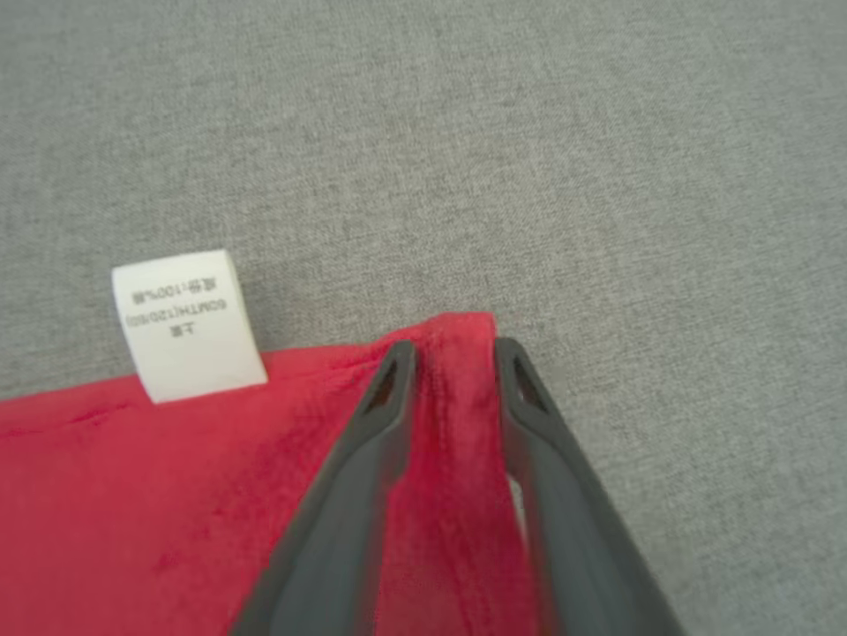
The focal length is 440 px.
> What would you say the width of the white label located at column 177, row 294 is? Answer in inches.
1.0 inches
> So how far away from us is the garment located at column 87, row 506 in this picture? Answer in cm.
9.6 centimetres
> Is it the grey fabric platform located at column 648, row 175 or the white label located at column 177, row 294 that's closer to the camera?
The white label
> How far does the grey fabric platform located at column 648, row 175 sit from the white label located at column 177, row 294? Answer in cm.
13.5 centimetres
